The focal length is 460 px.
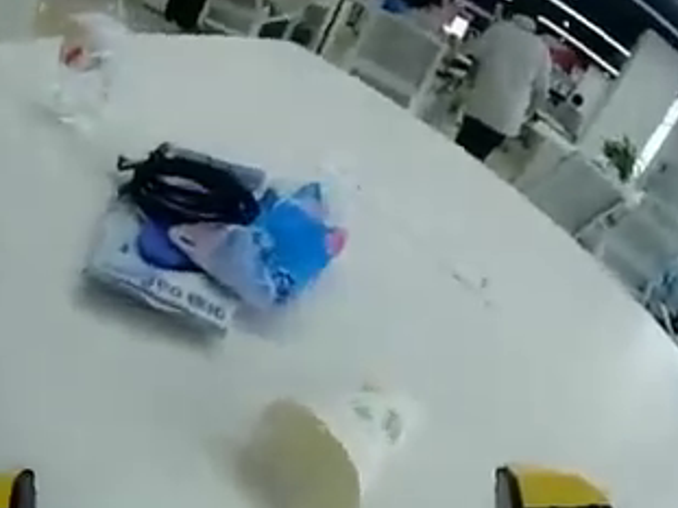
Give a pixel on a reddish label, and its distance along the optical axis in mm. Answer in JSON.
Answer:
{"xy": [81, 64], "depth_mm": 365}

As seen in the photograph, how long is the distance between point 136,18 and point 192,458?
4116mm

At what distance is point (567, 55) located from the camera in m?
5.139

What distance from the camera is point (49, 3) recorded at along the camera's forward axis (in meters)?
2.939

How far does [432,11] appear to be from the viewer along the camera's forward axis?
9.098 ft

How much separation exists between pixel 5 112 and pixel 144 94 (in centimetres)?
19.5

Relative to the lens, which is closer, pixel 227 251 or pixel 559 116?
pixel 227 251

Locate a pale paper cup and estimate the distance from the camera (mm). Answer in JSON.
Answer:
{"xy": [325, 454], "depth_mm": 210}

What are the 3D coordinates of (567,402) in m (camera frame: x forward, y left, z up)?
(0.461, -0.267, -0.161)

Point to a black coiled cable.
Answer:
[184,184]

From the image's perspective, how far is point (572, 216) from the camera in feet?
5.218

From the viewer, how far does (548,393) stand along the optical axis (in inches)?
17.89

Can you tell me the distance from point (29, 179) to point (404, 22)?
2.425m

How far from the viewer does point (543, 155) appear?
9.304 feet

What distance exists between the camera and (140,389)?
0.790ft

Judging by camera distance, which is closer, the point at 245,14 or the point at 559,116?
the point at 245,14

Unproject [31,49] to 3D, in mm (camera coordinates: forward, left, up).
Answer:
(501, 420, 304)

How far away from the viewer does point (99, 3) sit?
13.59 inches

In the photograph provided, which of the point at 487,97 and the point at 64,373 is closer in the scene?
the point at 64,373

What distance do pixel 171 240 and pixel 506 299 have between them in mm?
423
